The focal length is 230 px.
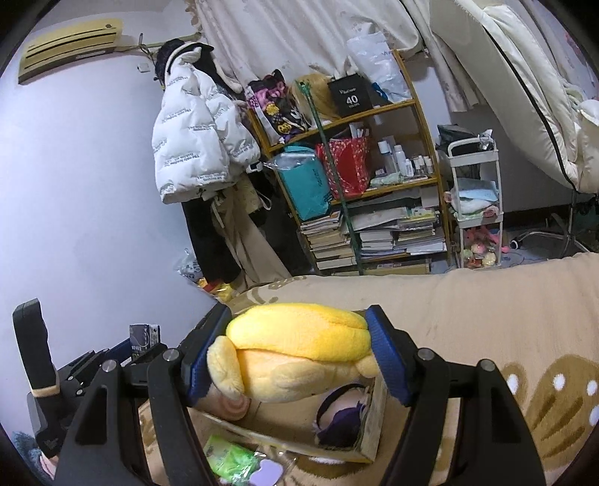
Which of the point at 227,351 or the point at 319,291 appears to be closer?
the point at 227,351

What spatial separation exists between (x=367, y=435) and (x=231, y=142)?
3.211ft

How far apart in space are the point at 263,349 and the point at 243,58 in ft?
4.573

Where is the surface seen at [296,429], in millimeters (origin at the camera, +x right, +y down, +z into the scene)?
(-2, 229, 227)

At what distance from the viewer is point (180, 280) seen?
115.7 centimetres

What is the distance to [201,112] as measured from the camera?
743mm

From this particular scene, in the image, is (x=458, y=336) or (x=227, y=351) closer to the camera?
(x=227, y=351)

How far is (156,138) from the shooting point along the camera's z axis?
2.358ft

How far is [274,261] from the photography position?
3.818 feet

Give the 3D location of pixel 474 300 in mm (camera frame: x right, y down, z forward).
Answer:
(278, 83, 281)

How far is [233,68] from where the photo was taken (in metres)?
0.939

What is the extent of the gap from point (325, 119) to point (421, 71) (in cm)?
57.2

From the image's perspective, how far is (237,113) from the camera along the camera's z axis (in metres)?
0.845

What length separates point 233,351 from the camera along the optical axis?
82 mm

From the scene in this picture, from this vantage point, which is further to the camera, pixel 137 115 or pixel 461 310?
pixel 137 115

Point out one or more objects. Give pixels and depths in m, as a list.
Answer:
- yellow plush toy (296, 355): 0.084 m

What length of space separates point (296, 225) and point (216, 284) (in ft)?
1.698

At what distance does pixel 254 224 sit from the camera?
109.9cm
